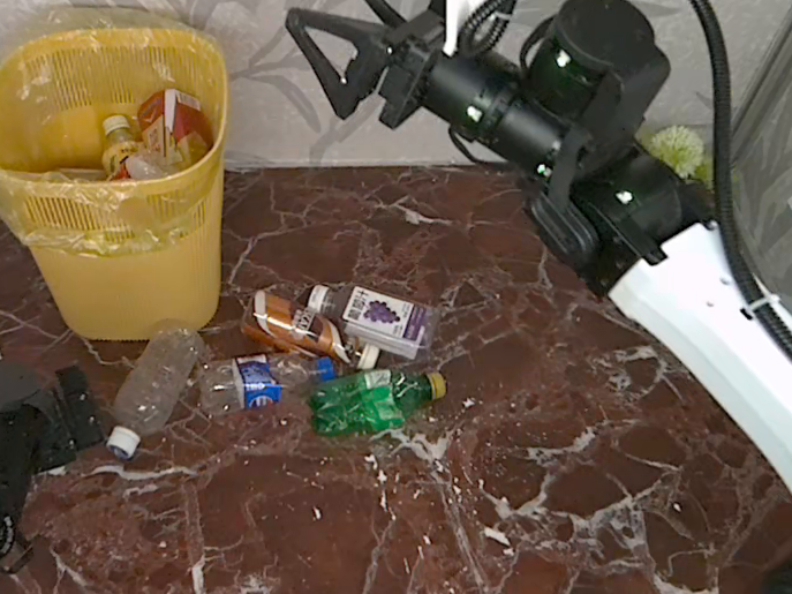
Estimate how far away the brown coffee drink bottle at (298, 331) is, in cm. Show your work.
Edge pixels: (252, 315), (344, 347)
True size: about 11.5 cm
Size in pixels = sqrt((344 - 252)^2 + (347 - 315)^2) = 97 px
Focal length: about 850 px
Depth = focal length * true size / size in pixels = 850 * 11.5 / 97 = 100.8 cm
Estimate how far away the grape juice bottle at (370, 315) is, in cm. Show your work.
Edge pixels: (311, 290), (429, 340)
True size: about 15.3 cm
Size in pixels = sqrt((429 - 311)^2 + (340 - 290)^2) = 128 px
Depth = focal length * true size / size in pixels = 850 * 15.3 / 128 = 101.6 cm
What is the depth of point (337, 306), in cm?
104.5
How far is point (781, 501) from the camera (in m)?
0.916
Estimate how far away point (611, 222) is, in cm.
50.4
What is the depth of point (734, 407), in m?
0.491
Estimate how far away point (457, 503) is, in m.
0.916
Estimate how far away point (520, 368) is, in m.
1.019
